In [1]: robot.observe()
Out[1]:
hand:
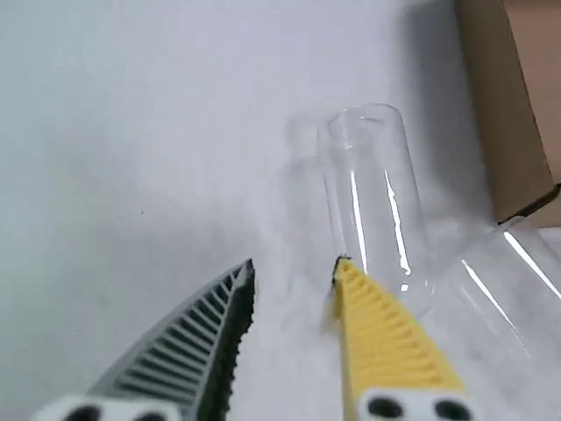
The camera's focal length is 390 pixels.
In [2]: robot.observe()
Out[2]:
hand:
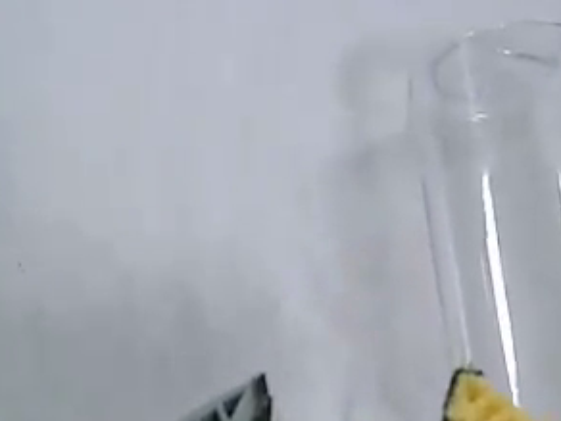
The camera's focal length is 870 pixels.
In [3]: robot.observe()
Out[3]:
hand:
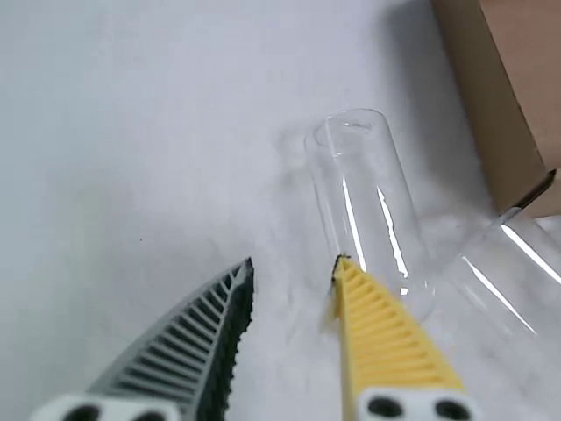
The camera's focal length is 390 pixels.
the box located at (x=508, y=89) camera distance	161 mm.
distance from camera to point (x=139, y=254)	212 mm.
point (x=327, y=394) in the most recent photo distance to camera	173 mm.
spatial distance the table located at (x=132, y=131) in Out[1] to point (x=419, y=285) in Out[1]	178 mm.
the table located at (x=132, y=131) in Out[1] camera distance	232 mm.
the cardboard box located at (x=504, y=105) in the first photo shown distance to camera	183 mm.
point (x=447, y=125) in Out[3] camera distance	214 mm.
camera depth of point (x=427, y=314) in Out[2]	196 mm.
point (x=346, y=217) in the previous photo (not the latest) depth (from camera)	209 mm.
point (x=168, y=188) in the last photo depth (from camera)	224 mm.
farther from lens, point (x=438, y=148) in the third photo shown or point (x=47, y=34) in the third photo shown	Point (x=47, y=34) in the third photo shown.
